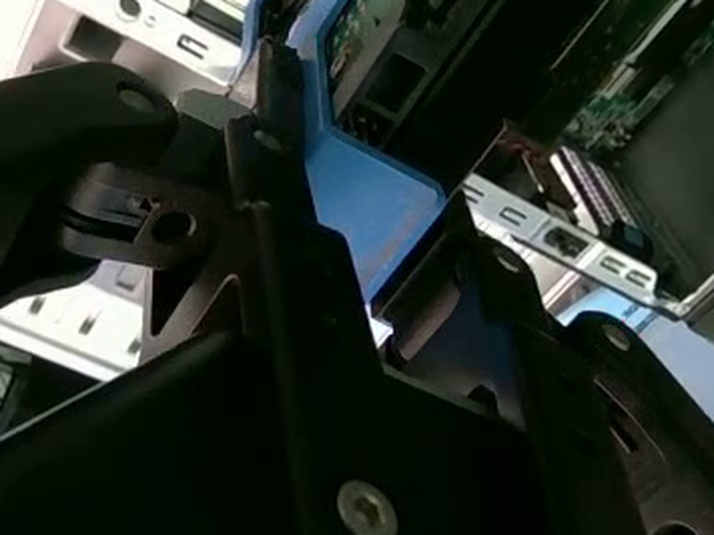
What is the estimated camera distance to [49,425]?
6.9 cm

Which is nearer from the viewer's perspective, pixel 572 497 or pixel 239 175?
pixel 572 497

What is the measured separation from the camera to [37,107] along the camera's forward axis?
0.310 feet

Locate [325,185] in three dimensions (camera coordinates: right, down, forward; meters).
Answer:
(-0.005, -0.014, 0.134)

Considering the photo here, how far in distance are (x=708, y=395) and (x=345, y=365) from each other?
0.609 meters

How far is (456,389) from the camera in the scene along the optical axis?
0.385ft

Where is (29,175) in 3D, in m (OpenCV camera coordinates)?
(-0.038, -0.011, 0.089)

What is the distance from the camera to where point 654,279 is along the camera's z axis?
0.360 meters

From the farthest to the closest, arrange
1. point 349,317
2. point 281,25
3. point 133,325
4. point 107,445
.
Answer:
point 133,325, point 281,25, point 349,317, point 107,445

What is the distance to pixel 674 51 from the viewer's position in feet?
1.502

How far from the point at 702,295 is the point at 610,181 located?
0.124 meters

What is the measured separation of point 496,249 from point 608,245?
0.227 meters

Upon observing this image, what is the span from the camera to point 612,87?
468mm

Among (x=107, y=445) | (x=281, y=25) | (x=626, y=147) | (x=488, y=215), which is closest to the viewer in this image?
(x=107, y=445)

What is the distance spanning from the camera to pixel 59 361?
1.996ft

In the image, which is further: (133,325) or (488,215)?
(133,325)

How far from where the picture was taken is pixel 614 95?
1.554 feet

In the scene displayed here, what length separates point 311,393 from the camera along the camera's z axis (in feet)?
0.254

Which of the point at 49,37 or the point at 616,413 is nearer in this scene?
the point at 616,413

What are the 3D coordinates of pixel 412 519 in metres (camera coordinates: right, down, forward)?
(0.005, 0.022, 0.073)

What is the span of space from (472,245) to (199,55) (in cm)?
18.4

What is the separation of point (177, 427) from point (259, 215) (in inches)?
1.22

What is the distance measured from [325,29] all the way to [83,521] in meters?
0.119
